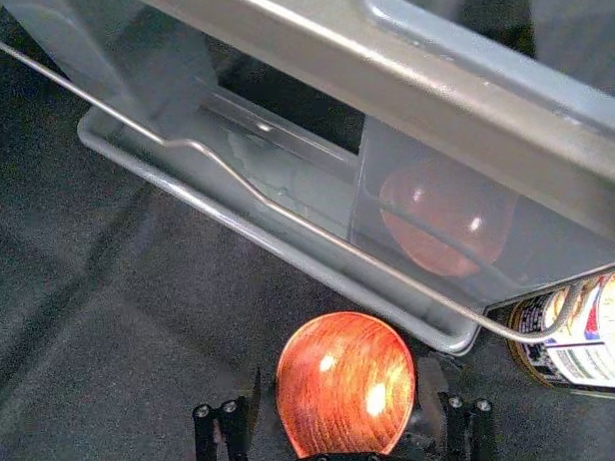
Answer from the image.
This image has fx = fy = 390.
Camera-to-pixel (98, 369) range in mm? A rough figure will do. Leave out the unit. 197
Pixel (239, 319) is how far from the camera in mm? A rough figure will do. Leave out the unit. 199
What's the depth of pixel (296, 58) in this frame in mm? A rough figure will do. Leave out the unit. 62
